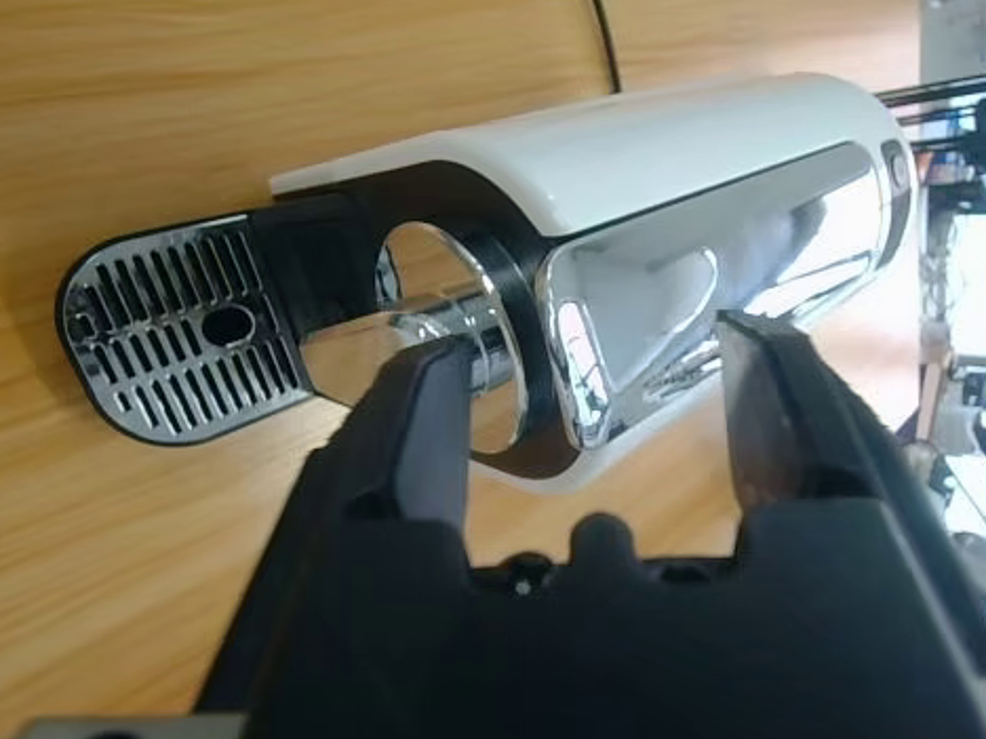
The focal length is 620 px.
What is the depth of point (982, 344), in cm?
233.8
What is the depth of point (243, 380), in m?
0.260
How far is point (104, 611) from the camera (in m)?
0.258
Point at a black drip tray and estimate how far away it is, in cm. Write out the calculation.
Position in the image: (175, 331)
Edge pixels: (137, 236), (215, 434)
Size in the image = sqrt((215 - 137)^2 + (434 - 236)^2) = 213 px
Physical size ≈ 8.1 cm
Depth = focal length * physical size / size in the image = 620 * 8.1 / 213 = 23.6 cm
